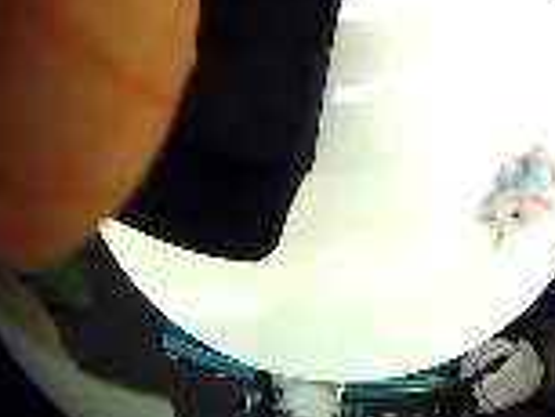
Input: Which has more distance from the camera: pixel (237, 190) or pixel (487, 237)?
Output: Pixel (487, 237).
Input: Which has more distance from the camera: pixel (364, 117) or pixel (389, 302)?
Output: Pixel (389, 302).
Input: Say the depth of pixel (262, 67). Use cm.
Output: 36.5 cm.
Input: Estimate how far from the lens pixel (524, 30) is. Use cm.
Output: 26.9 cm.
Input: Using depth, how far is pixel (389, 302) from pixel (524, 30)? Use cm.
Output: 55.2 cm.
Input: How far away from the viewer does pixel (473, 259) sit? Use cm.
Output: 41.0 cm.
